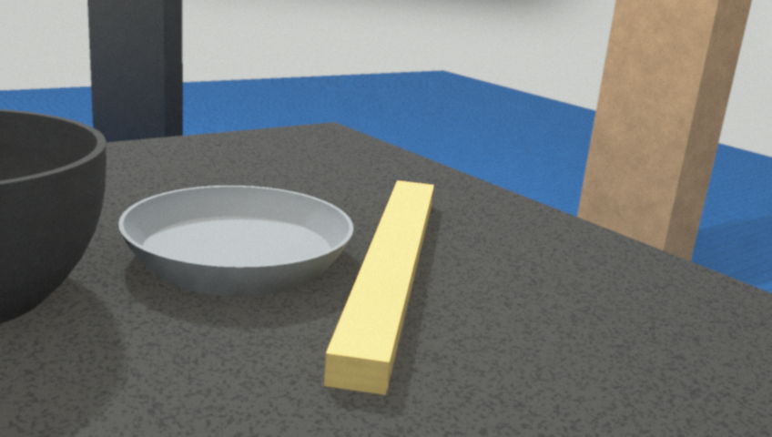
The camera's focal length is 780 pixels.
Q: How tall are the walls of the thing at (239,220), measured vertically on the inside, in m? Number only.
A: 0.012
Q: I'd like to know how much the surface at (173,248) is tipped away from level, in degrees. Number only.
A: 0
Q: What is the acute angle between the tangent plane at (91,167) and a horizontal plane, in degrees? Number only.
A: 89
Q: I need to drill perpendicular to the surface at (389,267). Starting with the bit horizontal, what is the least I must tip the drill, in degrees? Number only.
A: 90
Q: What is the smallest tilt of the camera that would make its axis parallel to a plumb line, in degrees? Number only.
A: 70
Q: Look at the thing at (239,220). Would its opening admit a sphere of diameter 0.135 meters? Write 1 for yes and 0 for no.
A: 0
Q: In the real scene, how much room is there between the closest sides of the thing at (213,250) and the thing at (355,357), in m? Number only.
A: 0.009
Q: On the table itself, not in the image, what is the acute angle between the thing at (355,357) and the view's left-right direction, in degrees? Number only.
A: 83
